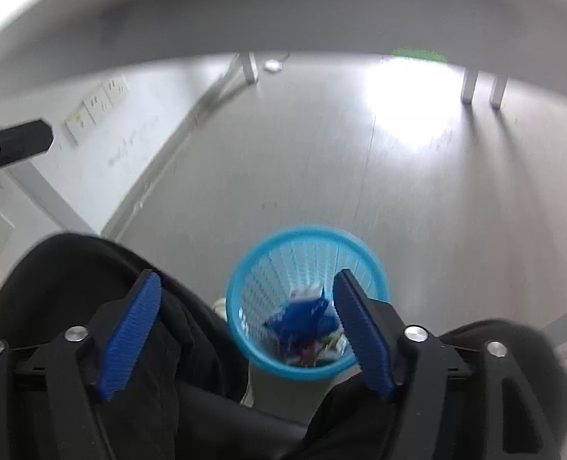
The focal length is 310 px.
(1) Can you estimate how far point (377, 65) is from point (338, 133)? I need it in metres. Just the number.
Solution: 0.548
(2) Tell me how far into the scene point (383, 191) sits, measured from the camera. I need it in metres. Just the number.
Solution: 0.864
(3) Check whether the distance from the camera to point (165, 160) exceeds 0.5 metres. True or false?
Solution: true
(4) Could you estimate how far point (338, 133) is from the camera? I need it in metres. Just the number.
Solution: 1.027
